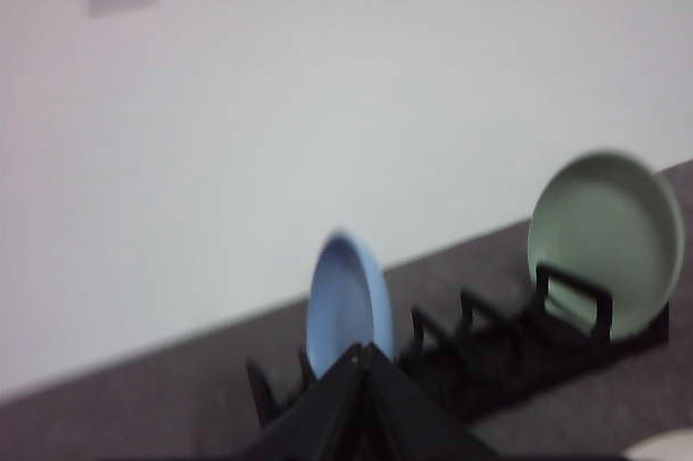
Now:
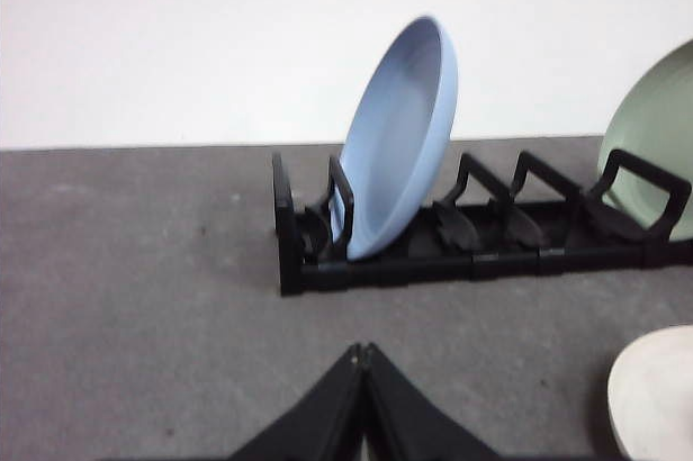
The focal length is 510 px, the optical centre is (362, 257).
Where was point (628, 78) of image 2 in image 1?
[535, 166]
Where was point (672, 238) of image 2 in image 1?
[613, 337]
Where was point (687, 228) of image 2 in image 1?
[623, 323]
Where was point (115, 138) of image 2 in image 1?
[94, 359]
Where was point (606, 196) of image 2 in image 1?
[547, 301]
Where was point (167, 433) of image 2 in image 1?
out of view
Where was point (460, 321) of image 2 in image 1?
out of view
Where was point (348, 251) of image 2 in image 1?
hidden
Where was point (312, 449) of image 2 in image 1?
on the gripper
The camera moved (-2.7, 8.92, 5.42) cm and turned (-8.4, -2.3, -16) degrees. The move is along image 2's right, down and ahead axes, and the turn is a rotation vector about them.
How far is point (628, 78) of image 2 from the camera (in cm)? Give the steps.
Match in image 1: (535, 166)
Lens distortion: small
Without the rotation = (535, 166) rotated by (8.4, 2.3, 16) degrees = (594, 143)
Parallax in y = 143 - 78 = 65 px
Pixels from centre = 143 - 257 = -114 px
Depth = (focal length * move down - pixels from centre * move ahead) / parallax = (510 * 8.92 - (-114) * 5.42) / 65 = (4549.2 - (-617.88)) / 65 = 5167.08 / 65 = 79.5 cm
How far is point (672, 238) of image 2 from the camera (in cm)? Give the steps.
Match in image 1: (613, 337)
Lens distortion: small
Without the rotation = (613, 337) rotated by (8.4, 2.3, 16) degrees = (611, 332)
Parallax in y = 332 - 238 = 94 px
Pixels from centre = 332 - 257 = 75 px
Depth = (focal length * move down - pixels from centre * move ahead) / parallax = (510 * 8.92 - 75 * 5.42) / 94 = (4549.2 - 406.5) / 94 = 4142.7 / 94 = 44.1 cm
